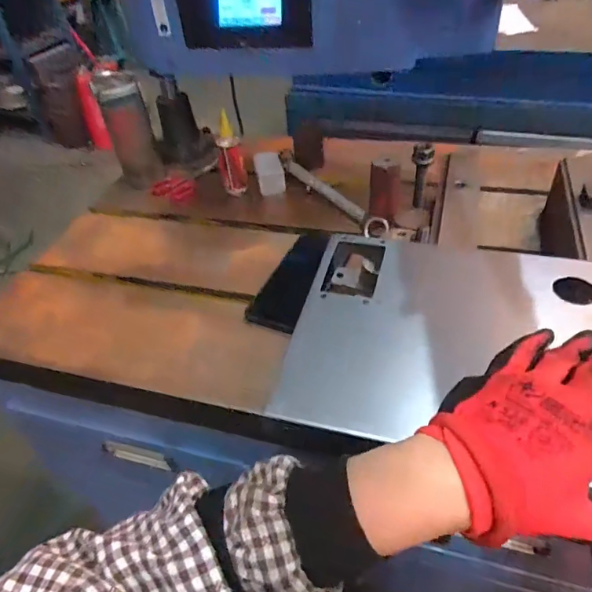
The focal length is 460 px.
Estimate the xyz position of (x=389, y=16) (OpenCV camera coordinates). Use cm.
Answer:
(13.1, -38.9, 64.8)

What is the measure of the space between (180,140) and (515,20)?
891mm

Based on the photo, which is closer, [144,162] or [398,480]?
[398,480]

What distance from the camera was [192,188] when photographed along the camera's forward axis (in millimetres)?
786

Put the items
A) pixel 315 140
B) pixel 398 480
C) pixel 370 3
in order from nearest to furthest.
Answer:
1. pixel 398 480
2. pixel 370 3
3. pixel 315 140

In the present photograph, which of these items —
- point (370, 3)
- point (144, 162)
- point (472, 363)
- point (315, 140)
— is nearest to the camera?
point (472, 363)

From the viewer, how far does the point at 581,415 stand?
0.243 m

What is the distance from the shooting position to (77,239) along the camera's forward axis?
708mm

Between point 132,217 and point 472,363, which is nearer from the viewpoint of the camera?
point 472,363

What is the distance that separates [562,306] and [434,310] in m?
0.095

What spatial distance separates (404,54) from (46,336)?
24.09 inches

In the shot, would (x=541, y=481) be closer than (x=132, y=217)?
Yes

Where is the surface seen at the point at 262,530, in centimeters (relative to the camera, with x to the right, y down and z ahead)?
(-1.7, 11.9, 23.6)

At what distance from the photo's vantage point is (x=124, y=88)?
785 mm

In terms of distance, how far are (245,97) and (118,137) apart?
0.317m

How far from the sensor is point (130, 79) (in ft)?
2.588

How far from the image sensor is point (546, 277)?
37.6 cm

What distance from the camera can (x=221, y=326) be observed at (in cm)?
55.9

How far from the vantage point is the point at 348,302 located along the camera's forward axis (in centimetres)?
37.9

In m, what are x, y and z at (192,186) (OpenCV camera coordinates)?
(-0.176, -0.186, 0.791)

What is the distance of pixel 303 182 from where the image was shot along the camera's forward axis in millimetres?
744

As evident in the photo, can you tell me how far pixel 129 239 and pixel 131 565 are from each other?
66.9cm

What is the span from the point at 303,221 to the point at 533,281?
1.320 feet
